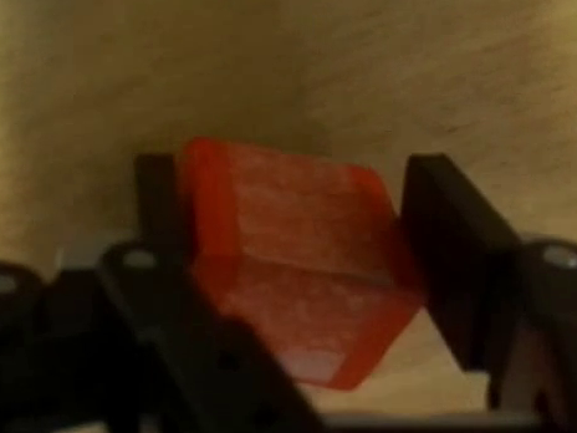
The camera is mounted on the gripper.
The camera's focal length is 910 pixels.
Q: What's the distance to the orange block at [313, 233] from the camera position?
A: 154 mm
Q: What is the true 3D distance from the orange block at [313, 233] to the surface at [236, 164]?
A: 19 mm
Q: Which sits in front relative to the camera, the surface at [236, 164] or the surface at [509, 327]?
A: The surface at [509, 327]
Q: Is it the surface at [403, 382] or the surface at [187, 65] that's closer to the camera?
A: The surface at [187, 65]
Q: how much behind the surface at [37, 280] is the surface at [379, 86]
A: 69 mm
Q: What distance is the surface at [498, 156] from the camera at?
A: 195 mm
